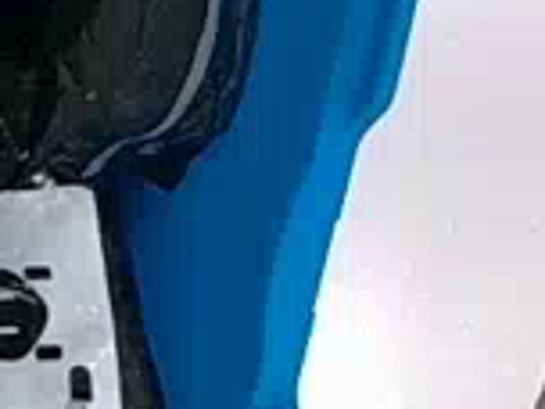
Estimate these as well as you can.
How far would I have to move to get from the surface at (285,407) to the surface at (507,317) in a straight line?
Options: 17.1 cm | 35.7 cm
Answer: 17.1 cm
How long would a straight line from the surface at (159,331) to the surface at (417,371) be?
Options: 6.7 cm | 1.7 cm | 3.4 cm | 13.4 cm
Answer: 13.4 cm
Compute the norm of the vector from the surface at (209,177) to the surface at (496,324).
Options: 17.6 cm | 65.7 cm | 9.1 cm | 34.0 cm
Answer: 17.6 cm
